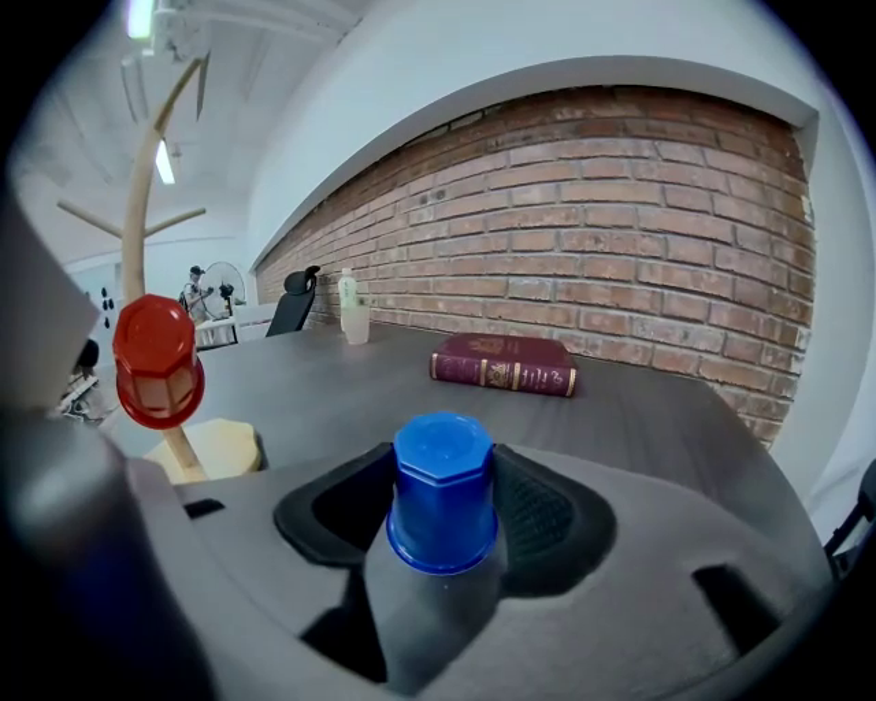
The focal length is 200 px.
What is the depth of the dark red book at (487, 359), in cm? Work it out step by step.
Real size: about 21.2 cm
Edges: (433, 354), (575, 369)
Size in the image = sqrt((575 - 433)^2 + (369 - 354)^2) = 143 px
Distance = focal length * real size / size in the image = 200 * 21.2 / 143 = 29.7 cm
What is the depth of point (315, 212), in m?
1.11
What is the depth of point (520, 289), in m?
0.50
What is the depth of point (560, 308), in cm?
44.6
